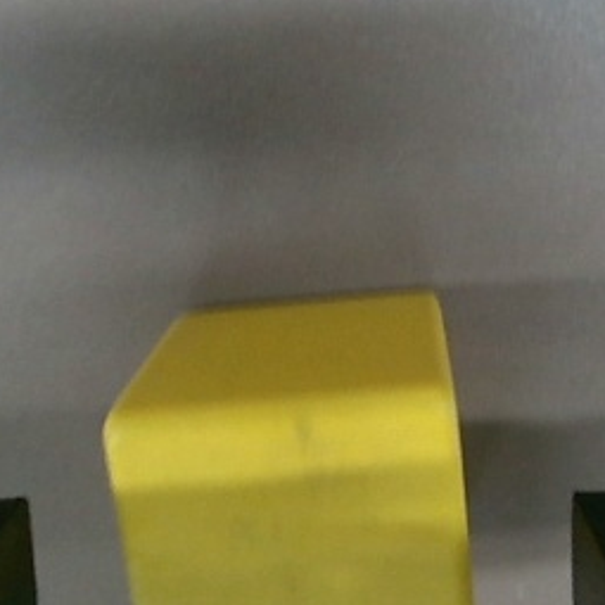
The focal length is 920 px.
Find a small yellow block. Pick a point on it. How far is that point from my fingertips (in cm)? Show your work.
Where the fingertips would meet: pixel (303, 511), depth ≈ 16.4 cm
Small yellow block: pixel (281, 440), depth ≈ 12.7 cm
Forward = object depth − fingertip depth = 12.7 − 16.4 = -3.7 cm
Right of the fingertips ≈ -0.1 cm
Down from the fingertips ≈ -2.3 cm
Distance = √(forward² + right² + down²) = √((-3.7)² + (-0.1)² + (-2.3)²) = 4.4 cm
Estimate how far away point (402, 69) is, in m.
0.16
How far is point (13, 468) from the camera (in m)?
0.18
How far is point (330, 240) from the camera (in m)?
0.17
